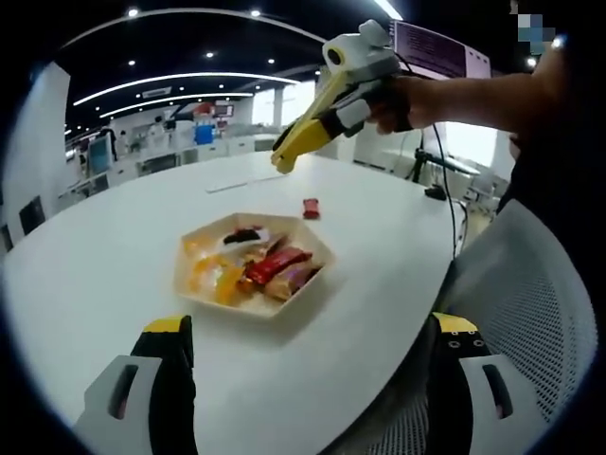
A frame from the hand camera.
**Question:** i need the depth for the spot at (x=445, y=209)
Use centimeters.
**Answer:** 53.8 cm

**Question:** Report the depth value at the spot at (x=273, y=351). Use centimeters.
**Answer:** 16.1 cm

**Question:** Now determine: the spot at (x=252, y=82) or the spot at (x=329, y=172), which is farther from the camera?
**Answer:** the spot at (x=252, y=82)

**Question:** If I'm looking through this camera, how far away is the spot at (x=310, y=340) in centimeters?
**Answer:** 17.5 cm

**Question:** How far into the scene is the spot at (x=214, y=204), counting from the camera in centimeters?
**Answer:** 44.9 cm

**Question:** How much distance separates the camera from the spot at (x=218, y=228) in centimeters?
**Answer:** 30.3 cm

